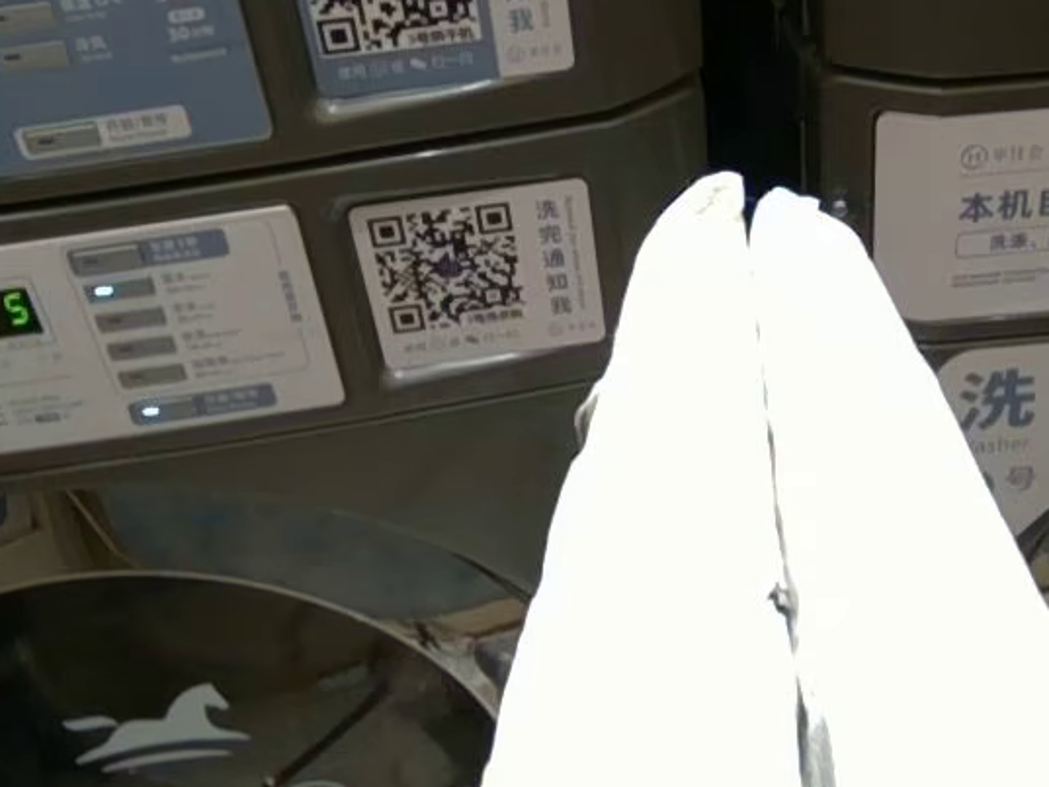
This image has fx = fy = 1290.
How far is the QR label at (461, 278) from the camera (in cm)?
56.3
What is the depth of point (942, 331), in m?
0.607
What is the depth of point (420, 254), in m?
0.553
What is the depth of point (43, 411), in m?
0.565
